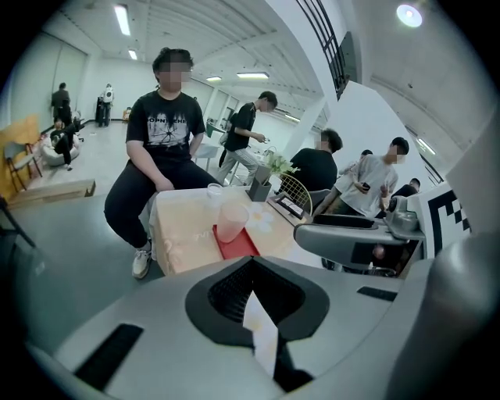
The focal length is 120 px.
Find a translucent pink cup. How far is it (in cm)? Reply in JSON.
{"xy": [232, 222], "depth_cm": 26.7}
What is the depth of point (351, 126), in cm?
206.6
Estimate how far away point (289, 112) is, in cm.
433.6
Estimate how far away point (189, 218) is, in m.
0.326
